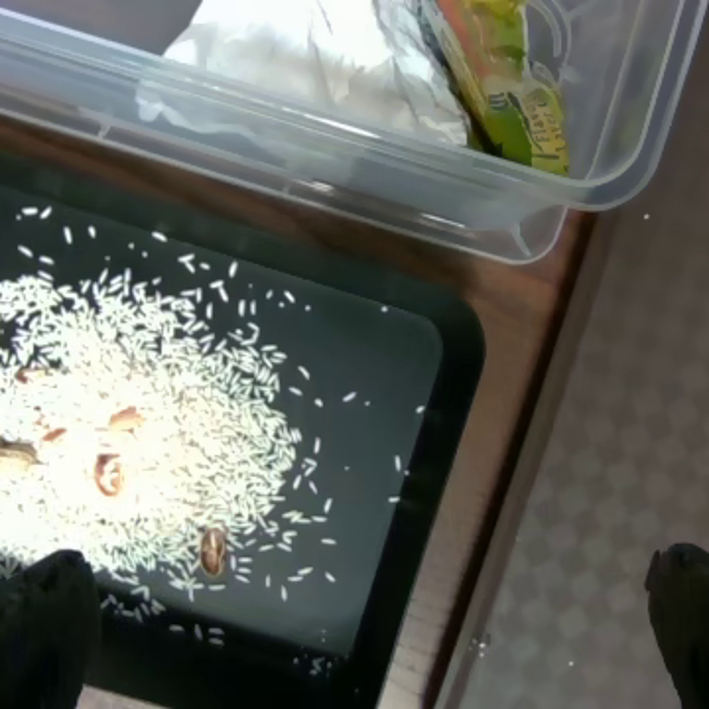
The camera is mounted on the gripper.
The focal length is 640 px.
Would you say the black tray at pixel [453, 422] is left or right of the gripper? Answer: right
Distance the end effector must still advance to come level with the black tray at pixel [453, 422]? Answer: about 6.4 in
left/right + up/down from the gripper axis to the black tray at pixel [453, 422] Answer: right by 1.4 in / down by 2.9 in
